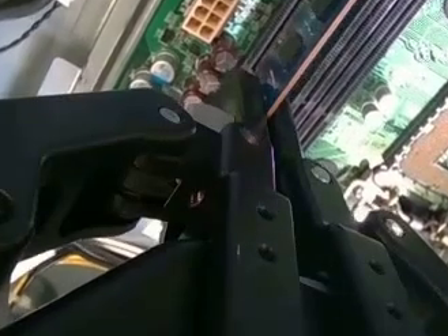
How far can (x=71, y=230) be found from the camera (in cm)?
10.0

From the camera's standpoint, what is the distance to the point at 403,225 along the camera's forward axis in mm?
119

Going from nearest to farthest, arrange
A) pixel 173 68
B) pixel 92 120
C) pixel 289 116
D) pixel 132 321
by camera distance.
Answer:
pixel 132 321 < pixel 92 120 < pixel 289 116 < pixel 173 68

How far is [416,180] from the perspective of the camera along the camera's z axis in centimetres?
19.8

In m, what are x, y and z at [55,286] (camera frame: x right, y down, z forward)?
(-0.076, 0.053, 0.248)

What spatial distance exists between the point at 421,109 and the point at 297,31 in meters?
0.056

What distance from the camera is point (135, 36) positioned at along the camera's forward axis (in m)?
0.176

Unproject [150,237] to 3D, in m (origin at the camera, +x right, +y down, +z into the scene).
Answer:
(-0.031, 0.029, 0.230)

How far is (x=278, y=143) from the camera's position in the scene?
13.1 centimetres

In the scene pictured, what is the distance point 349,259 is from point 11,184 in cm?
5.4

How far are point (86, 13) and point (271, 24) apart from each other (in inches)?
2.56

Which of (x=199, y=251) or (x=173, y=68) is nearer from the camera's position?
(x=199, y=251)

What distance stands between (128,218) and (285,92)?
59 millimetres

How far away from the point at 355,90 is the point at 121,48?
81mm

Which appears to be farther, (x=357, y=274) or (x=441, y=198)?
(x=441, y=198)

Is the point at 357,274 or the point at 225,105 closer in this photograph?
the point at 357,274

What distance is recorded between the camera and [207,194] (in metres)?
0.107

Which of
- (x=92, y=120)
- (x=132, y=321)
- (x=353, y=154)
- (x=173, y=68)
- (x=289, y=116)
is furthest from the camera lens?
(x=353, y=154)

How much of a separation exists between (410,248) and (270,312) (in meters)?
0.051

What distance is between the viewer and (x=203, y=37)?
15.8 cm

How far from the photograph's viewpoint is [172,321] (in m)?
0.075

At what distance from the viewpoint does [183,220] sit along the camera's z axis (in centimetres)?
11.1

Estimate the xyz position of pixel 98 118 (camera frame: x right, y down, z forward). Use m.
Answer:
(-0.022, -0.009, 0.095)
